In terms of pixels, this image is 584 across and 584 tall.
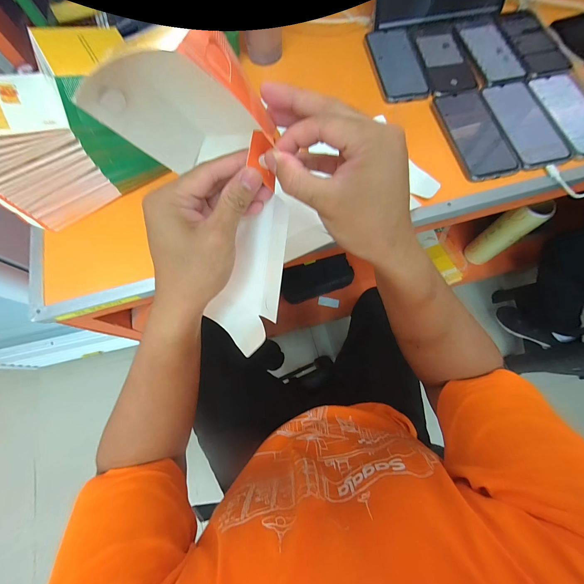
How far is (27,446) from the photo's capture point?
1345 millimetres

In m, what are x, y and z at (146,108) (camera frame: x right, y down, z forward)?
(-0.118, -0.149, 0.215)

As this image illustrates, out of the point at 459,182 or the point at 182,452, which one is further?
the point at 459,182

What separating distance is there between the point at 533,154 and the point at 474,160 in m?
0.072

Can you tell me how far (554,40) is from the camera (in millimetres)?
483

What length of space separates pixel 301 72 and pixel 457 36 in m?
0.288

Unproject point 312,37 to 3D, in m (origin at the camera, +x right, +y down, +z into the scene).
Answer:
(0.037, -0.461, 0.482)

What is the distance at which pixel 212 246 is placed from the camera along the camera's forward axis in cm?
19.1

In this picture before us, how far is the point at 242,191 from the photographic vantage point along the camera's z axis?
198 mm

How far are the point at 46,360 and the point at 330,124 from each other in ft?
4.590

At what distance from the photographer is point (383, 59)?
0.471 m

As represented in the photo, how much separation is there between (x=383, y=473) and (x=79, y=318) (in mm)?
447

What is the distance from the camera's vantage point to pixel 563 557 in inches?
5.97

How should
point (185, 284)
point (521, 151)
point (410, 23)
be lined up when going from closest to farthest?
point (185, 284), point (521, 151), point (410, 23)

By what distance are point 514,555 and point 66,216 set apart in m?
0.584

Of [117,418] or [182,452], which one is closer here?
[117,418]

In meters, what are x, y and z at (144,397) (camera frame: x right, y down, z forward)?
(-0.139, 0.100, 0.249)

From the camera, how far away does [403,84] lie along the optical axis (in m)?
0.452

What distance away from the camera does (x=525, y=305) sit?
103.5cm

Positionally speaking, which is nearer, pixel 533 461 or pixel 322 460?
pixel 533 461

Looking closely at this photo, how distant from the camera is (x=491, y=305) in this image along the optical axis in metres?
1.189

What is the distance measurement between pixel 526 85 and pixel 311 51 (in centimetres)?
36.5

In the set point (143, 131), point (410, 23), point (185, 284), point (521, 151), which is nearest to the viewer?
point (185, 284)
